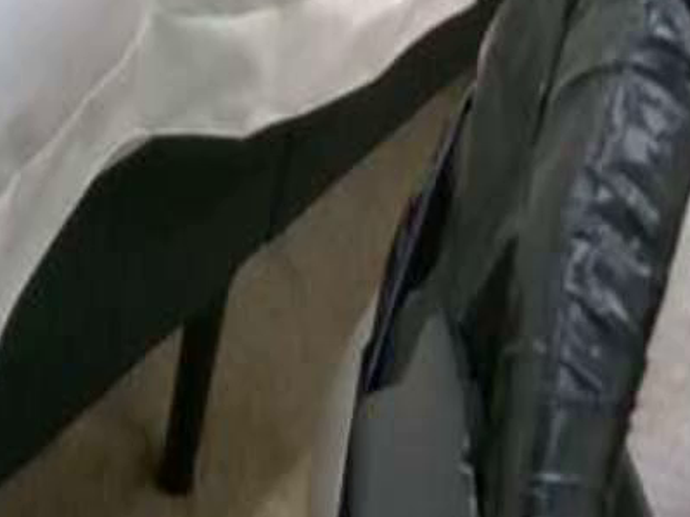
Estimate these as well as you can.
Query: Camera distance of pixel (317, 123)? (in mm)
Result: 482 millimetres
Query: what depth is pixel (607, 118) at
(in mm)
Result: 90 millimetres
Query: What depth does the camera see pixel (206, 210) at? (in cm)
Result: 41 centimetres
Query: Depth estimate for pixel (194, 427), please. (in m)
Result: 0.61 metres
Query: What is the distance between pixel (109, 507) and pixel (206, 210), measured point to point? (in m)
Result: 0.26 metres
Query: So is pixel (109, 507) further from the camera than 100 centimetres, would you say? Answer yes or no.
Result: No
